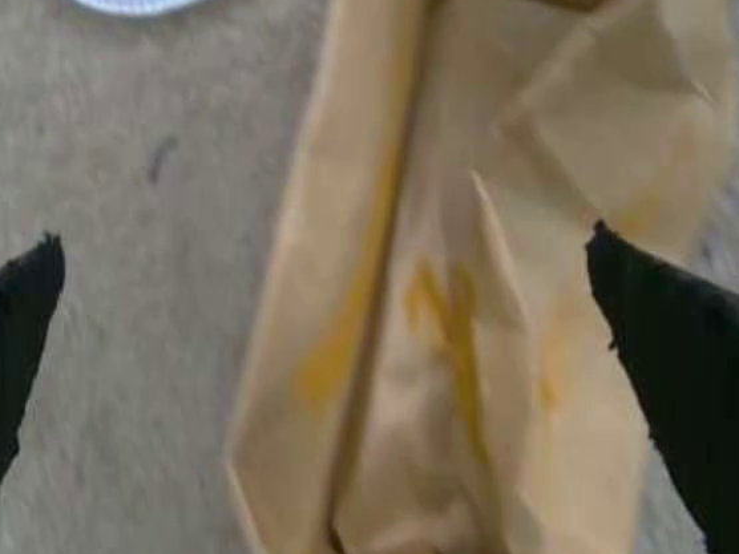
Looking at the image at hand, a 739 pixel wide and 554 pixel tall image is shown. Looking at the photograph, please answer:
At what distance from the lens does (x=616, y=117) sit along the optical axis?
17.9cm

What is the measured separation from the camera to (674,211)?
20.2cm

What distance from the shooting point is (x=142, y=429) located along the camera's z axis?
0.208m

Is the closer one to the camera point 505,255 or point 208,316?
point 505,255

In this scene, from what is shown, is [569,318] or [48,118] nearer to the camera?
[569,318]

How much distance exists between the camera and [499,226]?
186mm

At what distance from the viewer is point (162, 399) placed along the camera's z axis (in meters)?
0.209

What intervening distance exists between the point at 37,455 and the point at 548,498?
161mm

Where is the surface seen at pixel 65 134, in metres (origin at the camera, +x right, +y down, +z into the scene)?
(-0.108, -0.038, 0.217)

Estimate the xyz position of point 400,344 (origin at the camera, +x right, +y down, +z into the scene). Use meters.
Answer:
(0.009, 0.015, 0.202)

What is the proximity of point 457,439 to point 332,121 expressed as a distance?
0.285 ft

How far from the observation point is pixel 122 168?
21.6 centimetres

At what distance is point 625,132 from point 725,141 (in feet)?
0.156

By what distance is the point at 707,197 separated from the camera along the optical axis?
0.695ft

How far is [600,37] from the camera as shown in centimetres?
15.9

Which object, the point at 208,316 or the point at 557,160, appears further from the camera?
the point at 208,316

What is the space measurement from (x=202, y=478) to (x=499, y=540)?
0.092 m

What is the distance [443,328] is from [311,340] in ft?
0.192

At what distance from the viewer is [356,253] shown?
163mm

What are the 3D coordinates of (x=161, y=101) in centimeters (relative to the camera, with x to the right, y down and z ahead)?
(-7.3, -4.6, 21.8)

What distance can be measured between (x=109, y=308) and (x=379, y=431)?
3.76 inches
